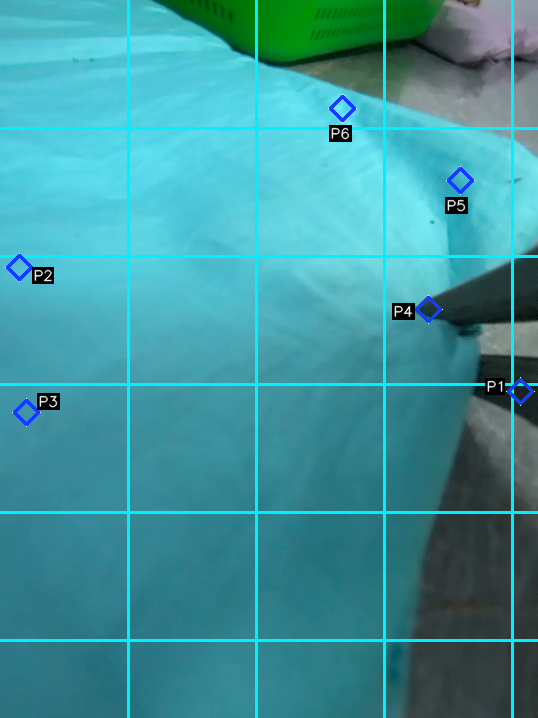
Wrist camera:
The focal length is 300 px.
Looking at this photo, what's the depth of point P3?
It's roughly 2.4 in from the lens.

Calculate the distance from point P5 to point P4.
Roughly 3.0 in in a straight line.

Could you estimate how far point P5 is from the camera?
It's about 4.6 in away.

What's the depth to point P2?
I'd estimate 2.7 in.

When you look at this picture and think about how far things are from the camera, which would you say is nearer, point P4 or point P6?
It looks like point P4 is nearer.

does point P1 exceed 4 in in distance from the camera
no

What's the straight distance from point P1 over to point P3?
Around 3.7 in, point to point.

